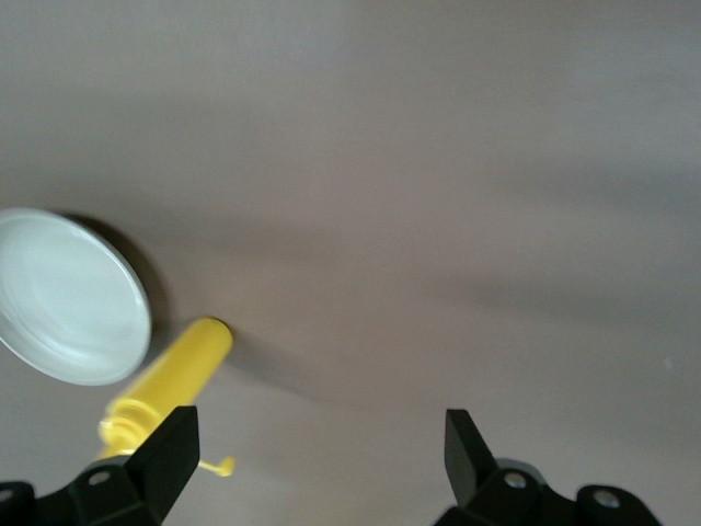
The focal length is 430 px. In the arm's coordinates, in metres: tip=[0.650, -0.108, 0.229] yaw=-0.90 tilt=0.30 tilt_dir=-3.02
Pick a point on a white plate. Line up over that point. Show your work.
White plate: at (73, 306)
Spot straight below the gripper: (378, 238)
Offset right in the picture ≈ -0.328 m
Offset up in the picture ≈ -0.087 m
Picture right, in the arm's axes = (cos(yaw), sin(yaw)) = (cos(-0.90), sin(-0.90)) = (0.622, -0.783)
Picture up, in the arm's axes = (-sin(yaw), cos(yaw)) = (0.783, 0.622)
Move = offset right · picture right + offset up · picture up = -0.328 · (0.622, -0.783) + (-0.087) · (0.783, 0.622) = (-0.272, 0.203) m
Goal = tip + move = (0.650, -0.108) + (-0.272, 0.203) = (0.378, 0.095) m
Distance to move = √((-0.272)² + 0.203²) = 0.339 m
Already lined up (within 0.02 m)? 0.339 ≥ 0.02, so no
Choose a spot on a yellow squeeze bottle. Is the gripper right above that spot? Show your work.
Yellow squeeze bottle: at (171, 382)
Spot straight below the gripper: (378, 238)
Offset right in the picture ≈ -0.156 m
Offset up in the picture ≈ -0.094 m
Picture right, in the arm's axes = (cos(yaw), sin(yaw)) = (cos(-0.90), sin(-0.90)) = (0.622, -0.783)
Picture up, in the arm's axes = (-sin(yaw), cos(yaw)) = (0.783, 0.622)
Move = offset right · picture right + offset up · picture up = -0.156 · (0.622, -0.783) + (-0.094) · (0.783, 0.622) = (-0.171, 0.064) m
Goal = tip + move = (0.650, -0.108) + (-0.171, 0.064) = (0.479, -0.044) m
Distance to move = √((-0.171)² + 0.064²) = 0.183 m
Lined up (within 0.02 m)? 0.183 ≥ 0.02, so no
